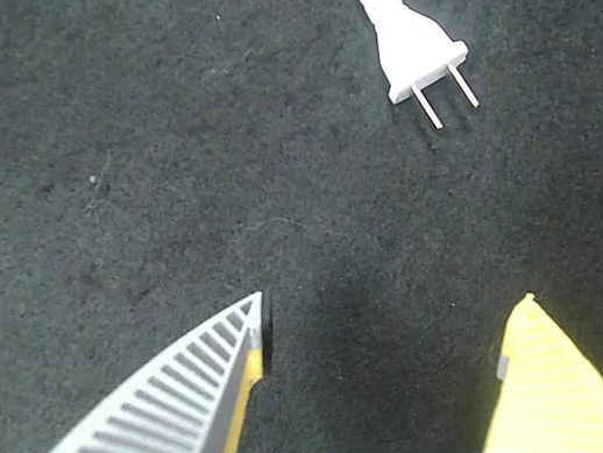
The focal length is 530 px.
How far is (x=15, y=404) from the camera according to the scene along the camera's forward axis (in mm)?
153

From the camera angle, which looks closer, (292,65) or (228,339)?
(228,339)

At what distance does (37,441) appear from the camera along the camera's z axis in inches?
5.98

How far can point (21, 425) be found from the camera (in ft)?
0.50

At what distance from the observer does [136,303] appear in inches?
6.16

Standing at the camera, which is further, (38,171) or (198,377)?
(38,171)

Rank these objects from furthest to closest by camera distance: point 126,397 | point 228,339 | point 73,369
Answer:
point 73,369 > point 228,339 > point 126,397

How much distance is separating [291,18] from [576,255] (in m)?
0.11

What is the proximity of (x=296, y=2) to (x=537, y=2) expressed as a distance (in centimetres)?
7.6

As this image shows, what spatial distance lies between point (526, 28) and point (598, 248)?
72 mm

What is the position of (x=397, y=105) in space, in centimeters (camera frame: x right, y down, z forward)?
(3.0, -3.7, 16.4)

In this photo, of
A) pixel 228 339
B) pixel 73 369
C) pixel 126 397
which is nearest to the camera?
pixel 126 397

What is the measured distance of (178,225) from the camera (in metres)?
0.16

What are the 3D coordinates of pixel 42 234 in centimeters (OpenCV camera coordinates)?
(-7.7, 0.2, 15.7)

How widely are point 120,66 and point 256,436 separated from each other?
0.12 m

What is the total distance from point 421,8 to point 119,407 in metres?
0.14

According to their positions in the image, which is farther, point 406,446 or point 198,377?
point 406,446

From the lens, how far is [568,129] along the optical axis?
0.17 meters

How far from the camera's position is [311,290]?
0.16 metres

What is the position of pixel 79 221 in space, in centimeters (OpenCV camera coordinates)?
(-6.6, -0.1, 15.8)

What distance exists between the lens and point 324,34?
0.17m

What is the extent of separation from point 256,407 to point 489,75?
0.12 m

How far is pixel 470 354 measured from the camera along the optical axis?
0.520ft
